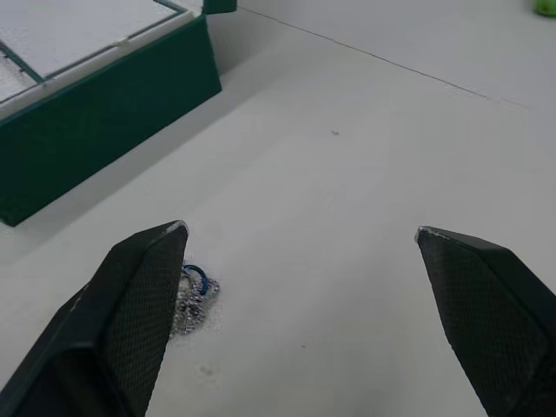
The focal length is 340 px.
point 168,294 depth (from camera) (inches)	3.3
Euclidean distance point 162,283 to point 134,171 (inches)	6.2
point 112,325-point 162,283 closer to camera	point 112,325
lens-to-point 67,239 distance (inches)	7.5
